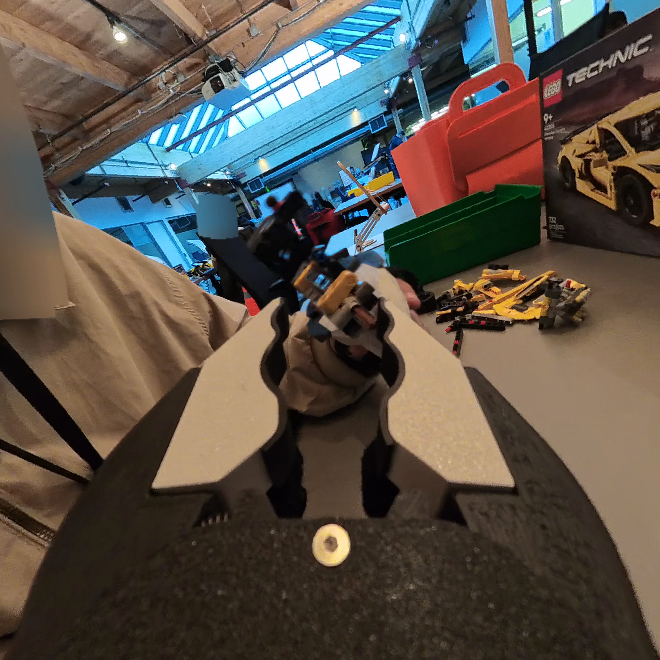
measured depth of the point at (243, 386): 8.6 centimeters
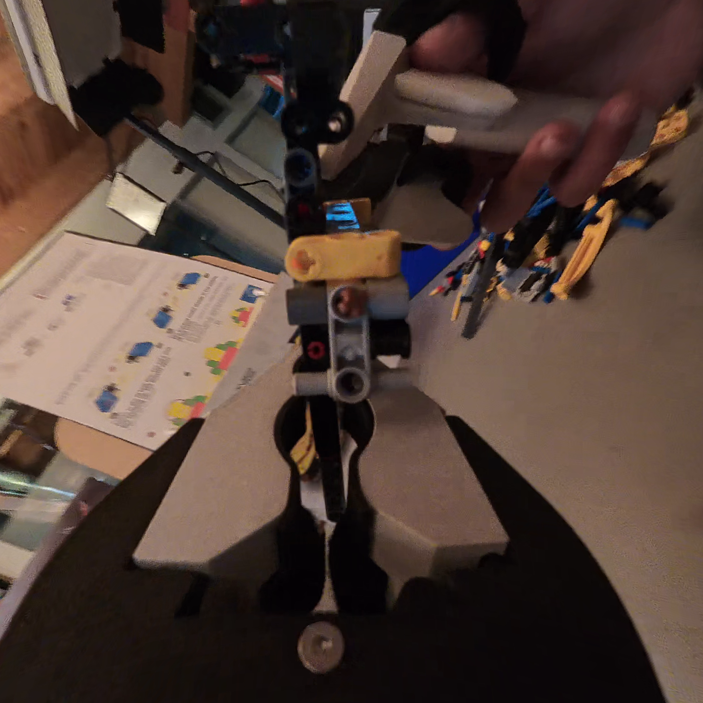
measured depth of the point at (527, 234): 33.4 centimeters
